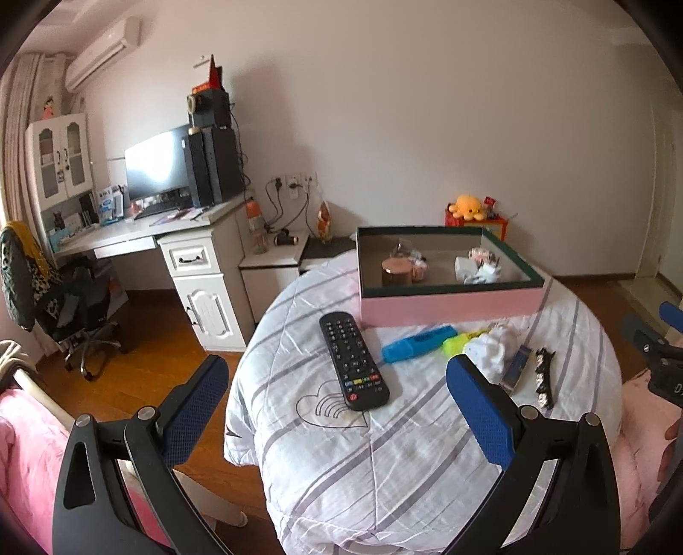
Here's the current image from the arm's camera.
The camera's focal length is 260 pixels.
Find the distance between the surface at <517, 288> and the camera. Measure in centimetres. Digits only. 29.9
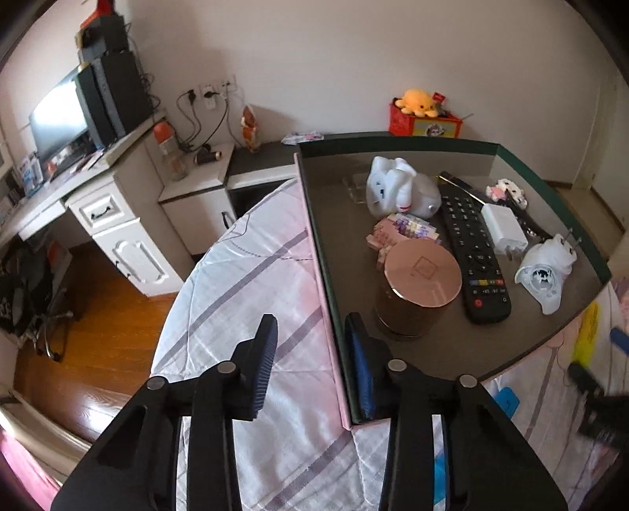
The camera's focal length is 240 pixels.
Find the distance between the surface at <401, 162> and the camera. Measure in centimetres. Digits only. 17.4
